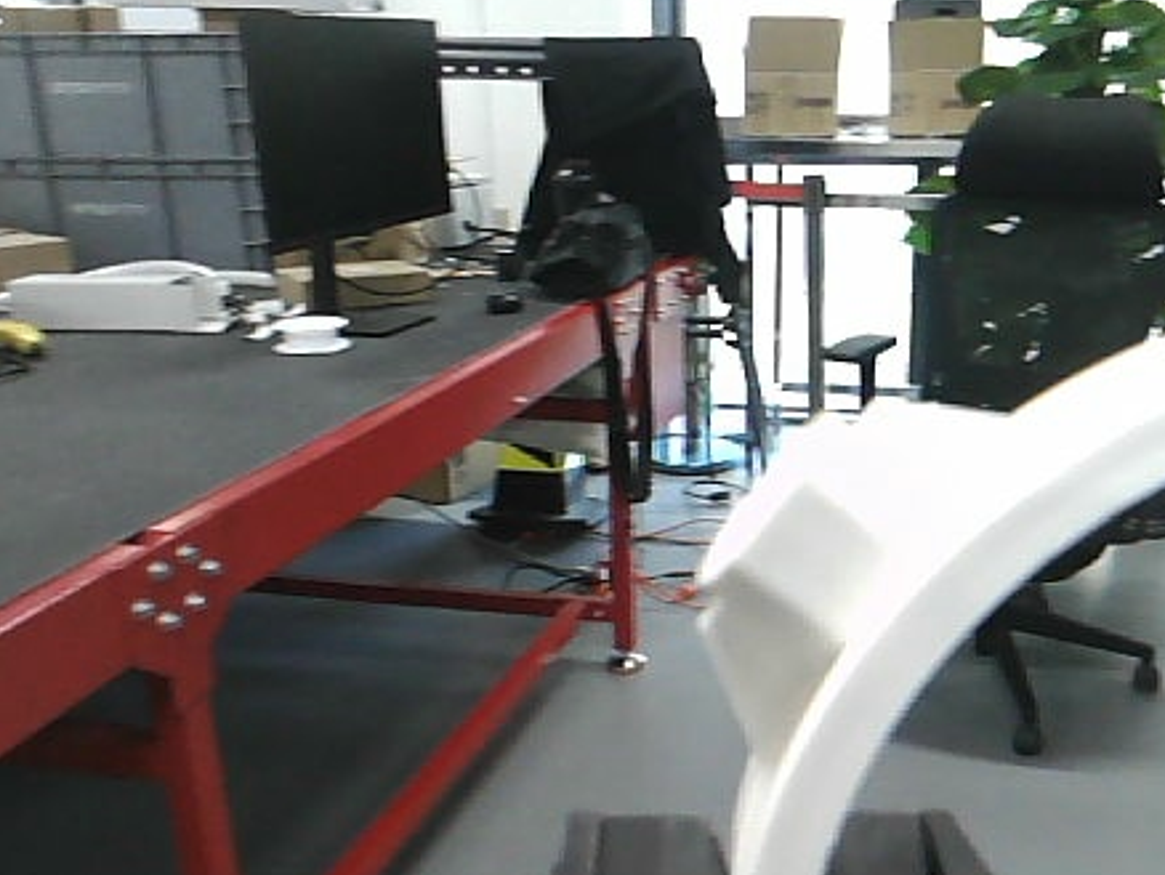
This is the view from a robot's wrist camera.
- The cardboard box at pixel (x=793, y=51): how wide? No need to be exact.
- 0.2 m
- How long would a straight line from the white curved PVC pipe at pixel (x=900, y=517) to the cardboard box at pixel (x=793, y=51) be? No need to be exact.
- 3.4 m
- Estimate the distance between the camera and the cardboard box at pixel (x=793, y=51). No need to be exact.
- 3.3 m
